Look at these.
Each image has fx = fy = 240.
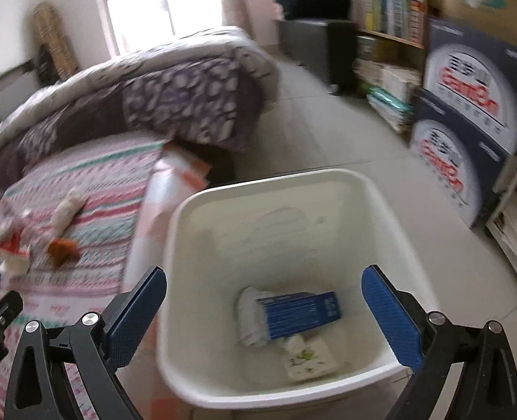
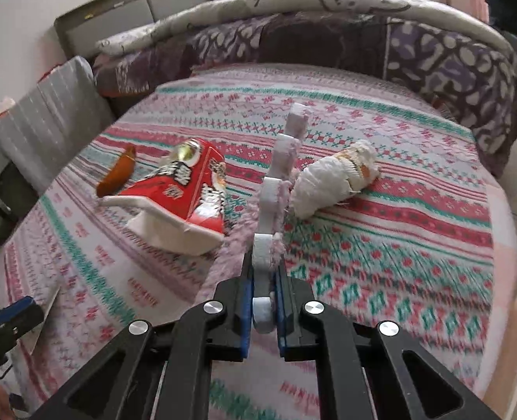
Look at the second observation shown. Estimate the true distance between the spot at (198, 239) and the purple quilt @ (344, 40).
Just about 42.2 cm.

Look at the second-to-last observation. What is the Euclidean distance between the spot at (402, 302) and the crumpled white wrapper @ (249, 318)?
My estimate is 33.2 cm.

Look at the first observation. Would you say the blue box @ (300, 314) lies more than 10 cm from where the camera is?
yes

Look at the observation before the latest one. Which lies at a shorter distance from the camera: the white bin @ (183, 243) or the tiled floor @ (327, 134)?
The white bin is in front.

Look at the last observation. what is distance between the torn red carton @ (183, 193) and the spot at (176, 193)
Straight line: 0.6 cm.

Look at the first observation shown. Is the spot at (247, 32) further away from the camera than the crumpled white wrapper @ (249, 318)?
yes

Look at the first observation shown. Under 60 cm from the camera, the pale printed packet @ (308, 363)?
yes

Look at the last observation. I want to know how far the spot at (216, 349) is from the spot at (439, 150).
~25.5 cm

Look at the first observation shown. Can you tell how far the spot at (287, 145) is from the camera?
81.4 cm.

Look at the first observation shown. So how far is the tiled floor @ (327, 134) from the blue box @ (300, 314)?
approx 67.7 cm

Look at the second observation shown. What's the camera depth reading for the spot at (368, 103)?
25.0 cm.

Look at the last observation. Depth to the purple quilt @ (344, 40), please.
About 34.0 cm.

